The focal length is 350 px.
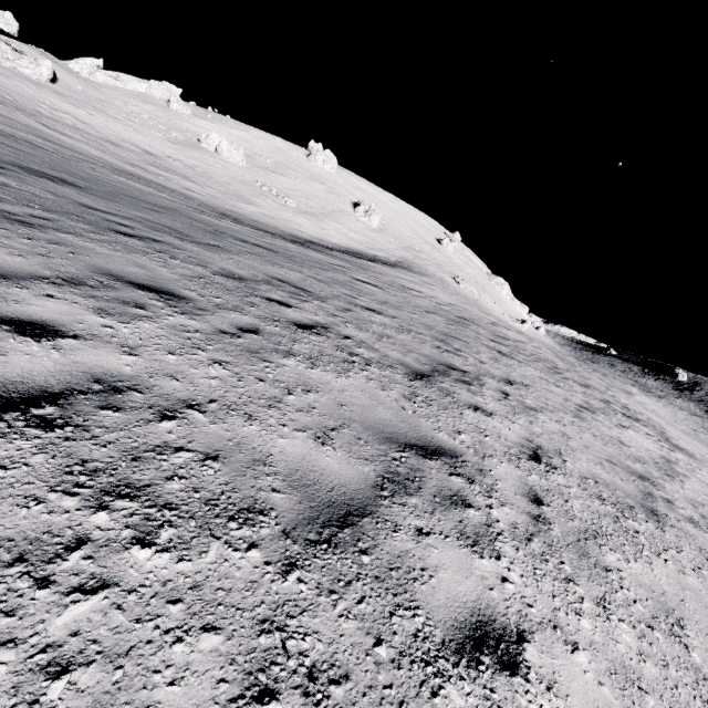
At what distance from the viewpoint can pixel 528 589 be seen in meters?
2.69

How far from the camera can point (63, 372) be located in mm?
2648

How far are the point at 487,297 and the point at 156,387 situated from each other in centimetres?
7297

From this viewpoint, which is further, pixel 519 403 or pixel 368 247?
pixel 368 247

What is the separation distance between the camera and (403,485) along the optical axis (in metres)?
3.16

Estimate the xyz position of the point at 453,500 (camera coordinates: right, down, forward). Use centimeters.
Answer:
(91, 135, 327)

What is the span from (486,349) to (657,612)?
376 inches

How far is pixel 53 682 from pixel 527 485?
14.4ft

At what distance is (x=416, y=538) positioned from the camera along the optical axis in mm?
2639

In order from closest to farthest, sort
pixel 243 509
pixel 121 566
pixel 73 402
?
pixel 121 566
pixel 243 509
pixel 73 402

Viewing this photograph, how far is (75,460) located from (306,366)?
2774 millimetres

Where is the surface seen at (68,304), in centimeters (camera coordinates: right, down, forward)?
(-285, -49, 353)

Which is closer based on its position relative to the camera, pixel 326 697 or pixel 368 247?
pixel 326 697

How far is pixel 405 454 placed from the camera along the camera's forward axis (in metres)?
3.66

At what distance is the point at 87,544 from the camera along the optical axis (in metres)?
1.67

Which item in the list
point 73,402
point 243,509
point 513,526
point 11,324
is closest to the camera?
point 243,509

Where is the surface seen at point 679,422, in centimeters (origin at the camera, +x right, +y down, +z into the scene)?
(4279, 894, 4650)

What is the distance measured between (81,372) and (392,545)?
2669 millimetres

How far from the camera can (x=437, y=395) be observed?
571 centimetres

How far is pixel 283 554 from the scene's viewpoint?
2.06m

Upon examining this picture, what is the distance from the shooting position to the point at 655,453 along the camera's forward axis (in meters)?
10.3

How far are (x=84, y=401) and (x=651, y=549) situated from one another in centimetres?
618
